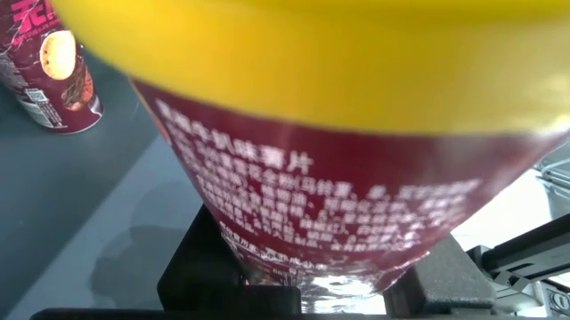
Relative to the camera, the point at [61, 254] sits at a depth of 9.5 in.
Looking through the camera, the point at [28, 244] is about 9.5 in away.
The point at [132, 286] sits 9.4 in from the camera.
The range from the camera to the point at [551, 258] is 9.0 in.
